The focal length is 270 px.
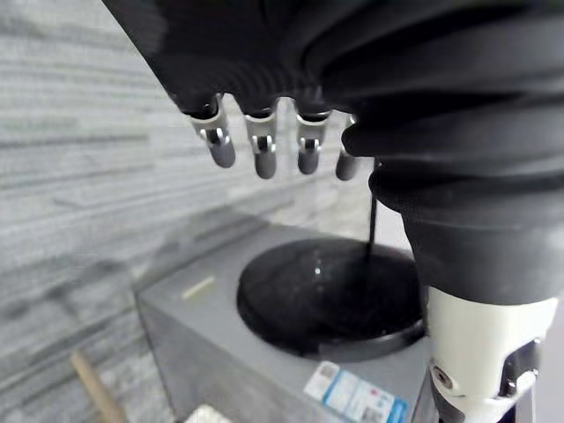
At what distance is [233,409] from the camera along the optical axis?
0.55 meters

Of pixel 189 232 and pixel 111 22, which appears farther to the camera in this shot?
pixel 189 232

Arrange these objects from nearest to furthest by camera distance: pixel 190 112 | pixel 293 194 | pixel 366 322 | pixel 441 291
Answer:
pixel 441 291 < pixel 190 112 < pixel 366 322 < pixel 293 194

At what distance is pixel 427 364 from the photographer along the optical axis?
420 mm

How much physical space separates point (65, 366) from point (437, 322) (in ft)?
2.67

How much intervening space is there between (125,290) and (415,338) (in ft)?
2.21

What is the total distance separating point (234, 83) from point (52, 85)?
0.64 metres

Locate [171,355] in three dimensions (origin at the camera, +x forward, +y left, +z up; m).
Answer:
(0.660, 0.293, -0.333)

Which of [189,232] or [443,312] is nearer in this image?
[443,312]

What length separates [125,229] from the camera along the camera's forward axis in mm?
662

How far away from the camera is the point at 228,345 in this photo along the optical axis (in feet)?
1.62

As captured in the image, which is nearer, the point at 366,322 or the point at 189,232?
the point at 366,322

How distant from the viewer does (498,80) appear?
45mm

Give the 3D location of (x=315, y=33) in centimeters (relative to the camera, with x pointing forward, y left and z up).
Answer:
(6.2, -0.6, 4.3)

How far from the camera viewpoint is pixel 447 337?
75 mm

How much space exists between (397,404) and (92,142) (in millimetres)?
745

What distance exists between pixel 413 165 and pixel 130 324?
837 mm

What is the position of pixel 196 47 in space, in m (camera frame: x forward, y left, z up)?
(0.079, 0.028, 0.051)

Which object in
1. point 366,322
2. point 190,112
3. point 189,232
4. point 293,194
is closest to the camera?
point 190,112

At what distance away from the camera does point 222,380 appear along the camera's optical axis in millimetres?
540

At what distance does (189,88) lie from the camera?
0.329ft

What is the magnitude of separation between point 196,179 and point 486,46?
32.63 inches

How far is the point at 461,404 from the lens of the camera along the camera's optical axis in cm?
11.1
